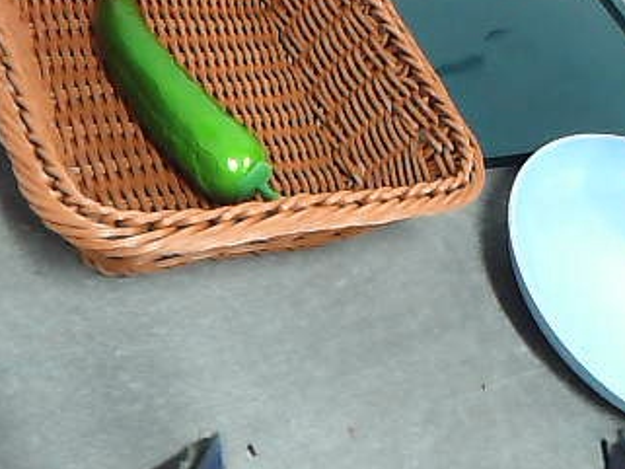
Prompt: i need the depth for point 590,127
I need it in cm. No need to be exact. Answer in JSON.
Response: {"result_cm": 55}

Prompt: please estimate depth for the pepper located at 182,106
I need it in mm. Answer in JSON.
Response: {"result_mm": 386}

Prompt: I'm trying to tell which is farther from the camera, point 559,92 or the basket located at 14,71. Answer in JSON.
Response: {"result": "point 559,92"}

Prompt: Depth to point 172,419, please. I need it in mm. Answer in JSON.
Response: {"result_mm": 342}

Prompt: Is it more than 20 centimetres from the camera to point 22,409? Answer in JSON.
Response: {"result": true}

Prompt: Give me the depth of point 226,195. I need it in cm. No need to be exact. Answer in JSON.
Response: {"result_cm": 38}

